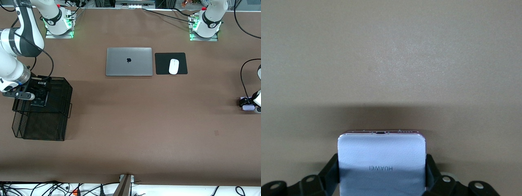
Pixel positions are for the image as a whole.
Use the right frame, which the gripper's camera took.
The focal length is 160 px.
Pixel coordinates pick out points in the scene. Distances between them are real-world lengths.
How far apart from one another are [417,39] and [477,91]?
70mm

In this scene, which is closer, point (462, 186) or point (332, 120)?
point (462, 186)

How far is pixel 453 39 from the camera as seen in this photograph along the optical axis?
0.14 meters

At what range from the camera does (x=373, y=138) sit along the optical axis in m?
0.13

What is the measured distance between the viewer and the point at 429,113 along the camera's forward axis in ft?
0.47

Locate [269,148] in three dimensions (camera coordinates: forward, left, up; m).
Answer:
(0.148, 0.117, -0.046)

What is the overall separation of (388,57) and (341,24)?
0.166ft

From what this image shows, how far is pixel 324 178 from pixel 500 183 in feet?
0.51

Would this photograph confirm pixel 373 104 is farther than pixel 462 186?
Yes

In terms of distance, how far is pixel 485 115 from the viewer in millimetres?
141

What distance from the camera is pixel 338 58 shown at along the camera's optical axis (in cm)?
14.1

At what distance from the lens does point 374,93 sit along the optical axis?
14.3 cm

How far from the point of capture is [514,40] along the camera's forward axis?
0.14 meters

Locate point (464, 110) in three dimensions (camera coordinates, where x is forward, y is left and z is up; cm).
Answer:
(14.2, -6.5, -1.0)

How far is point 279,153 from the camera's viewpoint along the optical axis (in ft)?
0.48

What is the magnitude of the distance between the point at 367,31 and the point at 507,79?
5.15 inches
